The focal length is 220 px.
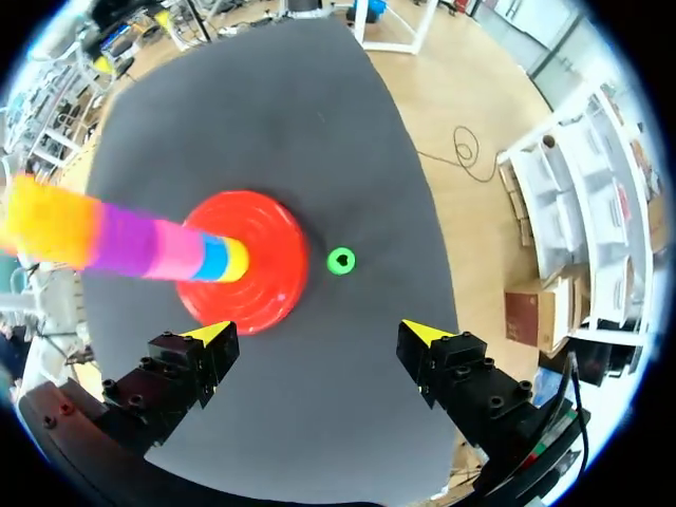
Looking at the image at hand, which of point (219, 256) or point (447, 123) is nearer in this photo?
point (219, 256)

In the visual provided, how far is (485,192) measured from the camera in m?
1.04

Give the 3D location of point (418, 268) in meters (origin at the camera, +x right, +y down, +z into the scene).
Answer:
(0.112, 0.026, 0.251)

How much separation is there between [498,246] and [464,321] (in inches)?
18.70

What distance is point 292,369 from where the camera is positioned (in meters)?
0.24

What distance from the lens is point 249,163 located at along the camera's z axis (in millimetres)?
274

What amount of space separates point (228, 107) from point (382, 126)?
0.25 metres

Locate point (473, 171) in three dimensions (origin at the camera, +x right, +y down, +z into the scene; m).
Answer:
(0.870, -0.443, 1.050)

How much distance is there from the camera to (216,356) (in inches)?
3.18

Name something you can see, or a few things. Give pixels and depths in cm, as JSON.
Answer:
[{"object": "green cylinder", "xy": [340, 261], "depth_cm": 21.3}]

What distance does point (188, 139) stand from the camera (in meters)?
0.28

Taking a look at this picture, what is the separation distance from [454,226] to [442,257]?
0.94 metres

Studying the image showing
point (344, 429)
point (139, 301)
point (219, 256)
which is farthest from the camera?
point (139, 301)

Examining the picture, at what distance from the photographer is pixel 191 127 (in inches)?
11.29

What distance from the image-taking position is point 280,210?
240 millimetres

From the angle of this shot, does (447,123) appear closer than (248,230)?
No

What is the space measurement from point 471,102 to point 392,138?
1546 mm

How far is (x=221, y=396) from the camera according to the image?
238 mm
